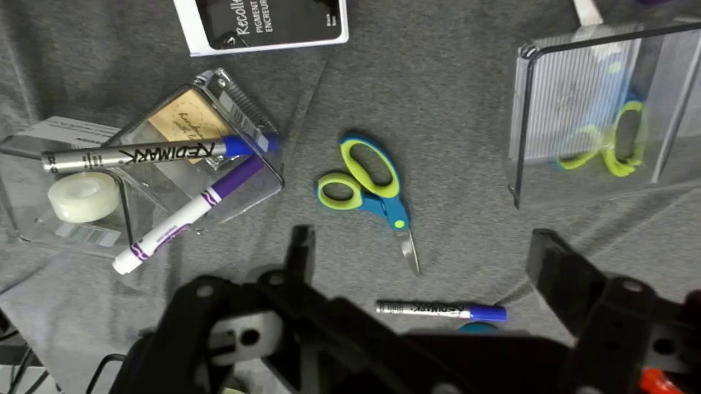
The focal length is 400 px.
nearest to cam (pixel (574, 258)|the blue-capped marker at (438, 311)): pixel (574, 258)
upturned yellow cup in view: no
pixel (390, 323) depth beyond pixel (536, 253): 38.5 centimetres
